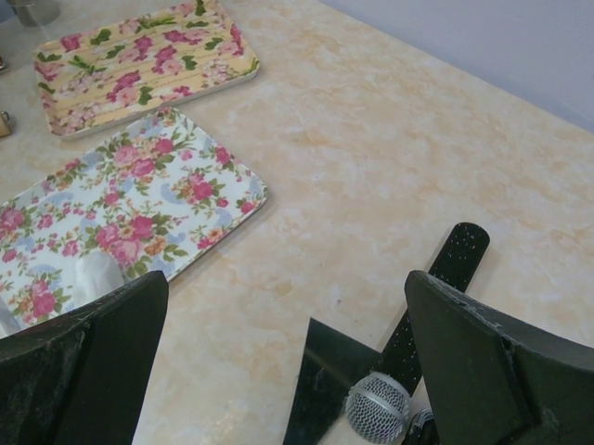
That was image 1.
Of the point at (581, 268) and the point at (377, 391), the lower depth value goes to the point at (377, 391).
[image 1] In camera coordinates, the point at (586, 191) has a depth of 476 millimeters.
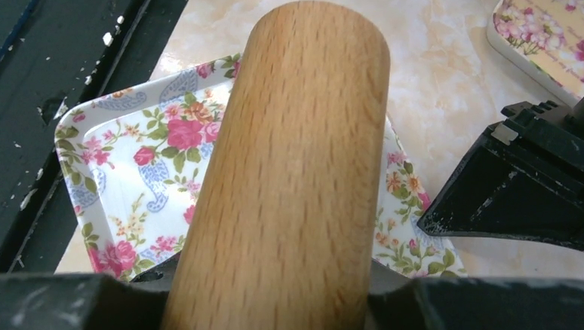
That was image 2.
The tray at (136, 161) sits 220 millimeters from the camera.
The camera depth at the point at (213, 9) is 258 millimeters.
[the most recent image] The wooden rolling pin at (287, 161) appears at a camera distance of 72 millimeters.
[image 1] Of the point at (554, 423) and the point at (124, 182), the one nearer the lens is the point at (554, 423).
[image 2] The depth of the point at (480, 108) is 269 millimeters.
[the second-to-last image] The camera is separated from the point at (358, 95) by 564 millimeters.
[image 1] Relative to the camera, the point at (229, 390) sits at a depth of 364 millimeters.
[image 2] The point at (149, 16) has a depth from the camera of 256 millimeters.
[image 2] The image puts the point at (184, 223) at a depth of 214 millimeters.
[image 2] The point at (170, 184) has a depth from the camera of 219 millimeters.
